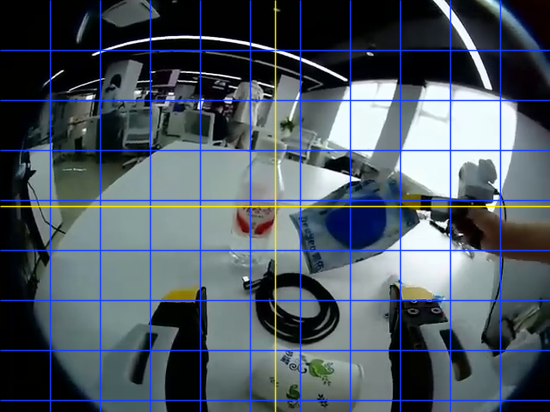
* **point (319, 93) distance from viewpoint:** 16 feet.
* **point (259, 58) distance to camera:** 12 feet.
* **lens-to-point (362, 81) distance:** 11 feet.
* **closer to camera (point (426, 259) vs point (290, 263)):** Point (290, 263).
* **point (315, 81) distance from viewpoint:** 15 feet.
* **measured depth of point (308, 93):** 18 feet.
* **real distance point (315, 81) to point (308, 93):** 4 feet.
